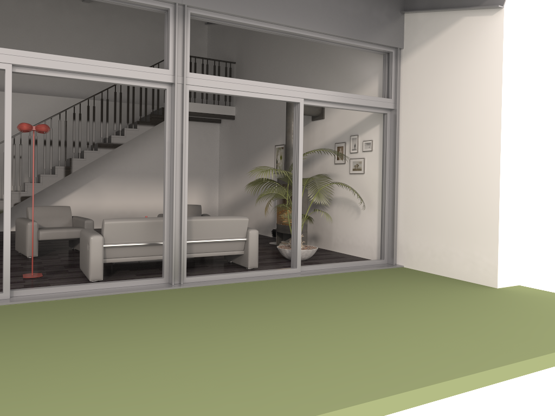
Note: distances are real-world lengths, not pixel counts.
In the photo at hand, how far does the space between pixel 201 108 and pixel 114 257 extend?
21.2 ft

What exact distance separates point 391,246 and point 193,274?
281 cm

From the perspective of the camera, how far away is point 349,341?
139 inches

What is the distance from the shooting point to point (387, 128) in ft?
22.4

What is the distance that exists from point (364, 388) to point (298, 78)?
730 cm

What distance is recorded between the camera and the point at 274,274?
5.89 metres

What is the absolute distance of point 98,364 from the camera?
301 centimetres

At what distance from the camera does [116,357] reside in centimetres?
312

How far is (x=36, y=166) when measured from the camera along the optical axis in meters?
9.74

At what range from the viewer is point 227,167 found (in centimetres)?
1223

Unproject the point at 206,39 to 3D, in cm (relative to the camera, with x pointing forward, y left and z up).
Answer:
(1354, 199, 422)

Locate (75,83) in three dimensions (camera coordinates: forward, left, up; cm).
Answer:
(1189, 501, 263)

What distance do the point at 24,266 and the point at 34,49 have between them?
23.7ft

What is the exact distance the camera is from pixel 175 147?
520 centimetres

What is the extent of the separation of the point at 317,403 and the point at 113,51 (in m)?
11.7

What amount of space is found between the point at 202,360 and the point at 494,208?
3.90m

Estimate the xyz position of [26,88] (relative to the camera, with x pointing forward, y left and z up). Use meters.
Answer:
(11.38, 5.95, 2.40)

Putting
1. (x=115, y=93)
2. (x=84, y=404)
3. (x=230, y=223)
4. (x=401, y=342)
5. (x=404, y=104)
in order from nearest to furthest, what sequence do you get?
(x=84, y=404) → (x=401, y=342) → (x=230, y=223) → (x=404, y=104) → (x=115, y=93)

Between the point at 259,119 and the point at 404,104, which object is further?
the point at 259,119

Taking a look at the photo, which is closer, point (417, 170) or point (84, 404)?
point (84, 404)

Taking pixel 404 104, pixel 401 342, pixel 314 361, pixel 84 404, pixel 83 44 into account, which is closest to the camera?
pixel 84 404

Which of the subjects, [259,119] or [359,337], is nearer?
[359,337]

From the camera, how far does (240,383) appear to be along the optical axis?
9.05ft
